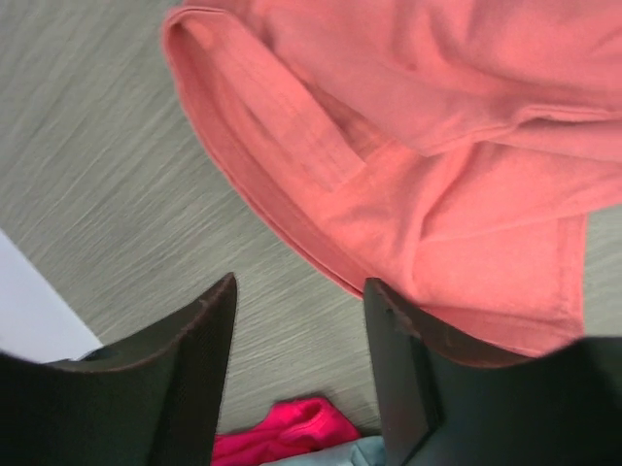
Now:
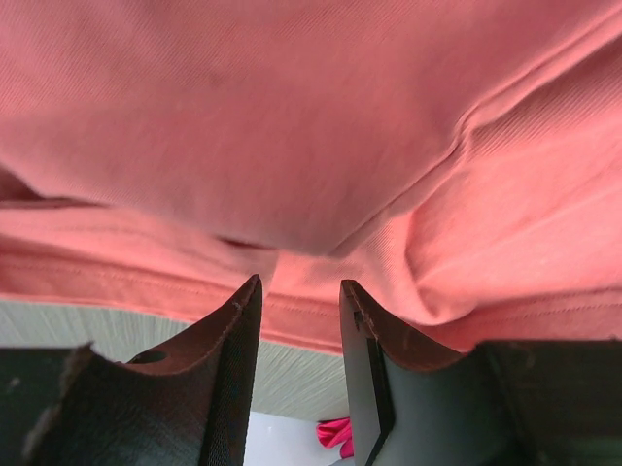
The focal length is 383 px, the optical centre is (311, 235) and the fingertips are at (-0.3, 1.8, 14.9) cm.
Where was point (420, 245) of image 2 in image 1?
[437, 214]
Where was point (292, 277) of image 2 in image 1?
[333, 210]
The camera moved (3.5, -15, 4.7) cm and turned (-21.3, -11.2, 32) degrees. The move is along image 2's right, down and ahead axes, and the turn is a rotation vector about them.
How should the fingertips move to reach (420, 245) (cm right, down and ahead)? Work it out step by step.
Same point in image 1: (437, 214)
Lens distortion: small
With the camera's turn undone = (437, 214) rotated by (21.3, 11.2, -32) degrees = (465, -47)
Parallax in y = -47 - 245 = -292 px
Pixels from centre = -47 - 235 = -282 px
Depth = (focal length × move down - pixels from centre × move ahead) / parallax = (383 × (-15) - (-282) × 4.7) / (-292) = (-5745 - (-1325.4)) / (-292) = -4419.6 / (-292) = 15.1 cm
Right of the camera = (x - centre x) × depth / focal length = (420 - 311) × 15.1 / 383 = 4.3 cm
Down from the camera = (y - centre y) × depth / focal length = (245 - 235) × 15.1 / 383 = 0.4 cm
From the fingertips = (right, down, depth) - fingertips = (4.3, 0.4, 15.1) - (-0.3, 1.8, 14.9) = (4.6, -1.4, 0.2) cm
If I closed now, would that point be between the fingertips? maybe
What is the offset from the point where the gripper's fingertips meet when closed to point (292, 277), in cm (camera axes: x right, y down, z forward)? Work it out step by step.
Same point in image 1: (333, 210)
Lens distortion: small
With the camera's turn undone = (333, 210) rotated by (21.3, 11.2, -32) degrees = (351, 29)
Parallax in y = 29 - 277 = -248 px
Pixels from centre = 29 - 235 = -206 px
Depth = (focal length × move down - pixels from centre × move ahead) / parallax = (383 × (-15) - (-206) × 4.7) / (-248) = (-5745 - (-968.2)) / (-248) = -4776.8 / (-248) = 19.3 cm
Right of the camera = (x - centre x) × depth / focal length = (292 - 311) × 19.3 / 383 = -1.0 cm
Down from the camera = (y - centre y) × depth / focal length = (277 - 235) × 19.3 / 383 = 2.1 cm
From the fingertips = (right, down, depth) - fingertips = (-1.0, 2.1, 19.3) - (-0.3, 1.8, 14.9) = (-0.7, 0.3, 4.4) cm
If I closed now, would that point be between the fingertips? no
